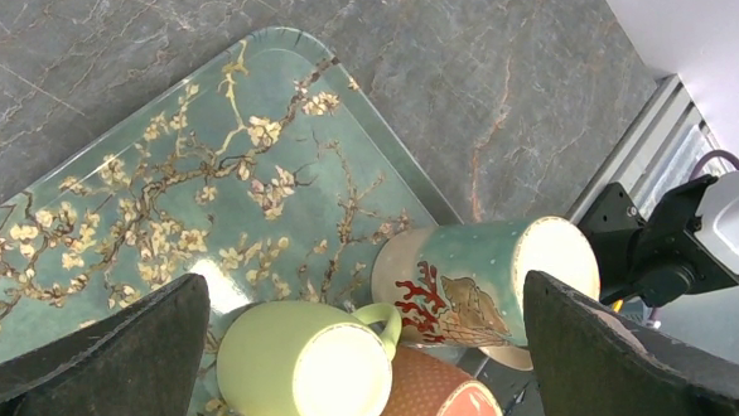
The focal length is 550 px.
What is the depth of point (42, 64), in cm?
32.8
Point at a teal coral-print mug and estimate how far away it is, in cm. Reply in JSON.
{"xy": [449, 269], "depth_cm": 34.2}
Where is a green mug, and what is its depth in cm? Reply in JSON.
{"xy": [304, 361], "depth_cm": 26.9}
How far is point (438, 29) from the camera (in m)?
0.490
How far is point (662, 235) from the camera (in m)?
0.420
